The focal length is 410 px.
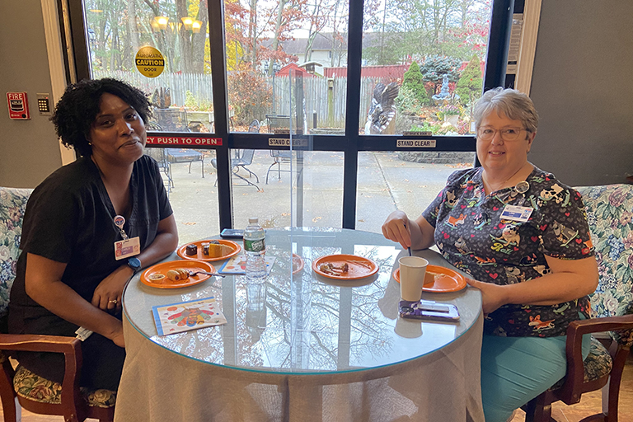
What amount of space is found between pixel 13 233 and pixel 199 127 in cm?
130

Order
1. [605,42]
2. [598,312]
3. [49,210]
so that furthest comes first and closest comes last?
[605,42]
[598,312]
[49,210]

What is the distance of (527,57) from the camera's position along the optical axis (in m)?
2.29

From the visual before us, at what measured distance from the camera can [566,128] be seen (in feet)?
7.79

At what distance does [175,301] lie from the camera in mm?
1237

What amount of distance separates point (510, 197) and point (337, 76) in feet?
4.56

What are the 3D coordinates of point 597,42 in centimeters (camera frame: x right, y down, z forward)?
(156, -94, 226)

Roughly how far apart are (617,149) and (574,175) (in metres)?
0.26

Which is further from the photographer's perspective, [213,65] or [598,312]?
[213,65]

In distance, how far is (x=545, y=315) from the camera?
4.57 ft

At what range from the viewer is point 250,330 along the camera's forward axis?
3.57 ft

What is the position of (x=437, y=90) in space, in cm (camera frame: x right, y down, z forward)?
(75, -75, 253)

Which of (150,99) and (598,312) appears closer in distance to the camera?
(598,312)

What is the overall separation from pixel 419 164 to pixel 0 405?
2616 millimetres

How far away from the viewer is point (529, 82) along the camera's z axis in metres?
2.32

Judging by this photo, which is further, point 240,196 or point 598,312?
point 240,196

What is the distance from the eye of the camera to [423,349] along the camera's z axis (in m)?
1.00

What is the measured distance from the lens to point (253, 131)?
8.57 feet

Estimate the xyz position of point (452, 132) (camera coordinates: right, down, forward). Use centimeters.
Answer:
(86, -50, 257)

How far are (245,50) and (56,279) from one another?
1.75 m

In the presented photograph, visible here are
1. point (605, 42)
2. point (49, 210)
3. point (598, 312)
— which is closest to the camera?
point (49, 210)

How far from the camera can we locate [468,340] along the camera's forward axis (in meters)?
1.10

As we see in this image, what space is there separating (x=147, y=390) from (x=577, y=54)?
263 cm
